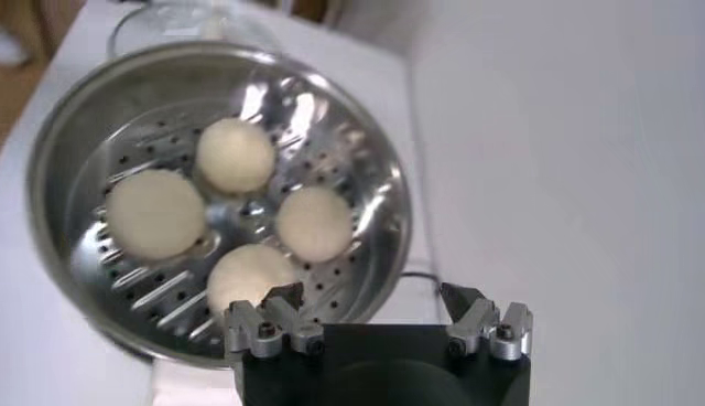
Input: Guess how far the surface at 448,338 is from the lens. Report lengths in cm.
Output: Somewhere near 15.4 cm.
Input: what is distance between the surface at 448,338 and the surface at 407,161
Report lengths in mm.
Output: 562 mm or so.
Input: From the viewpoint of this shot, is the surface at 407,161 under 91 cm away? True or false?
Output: True.
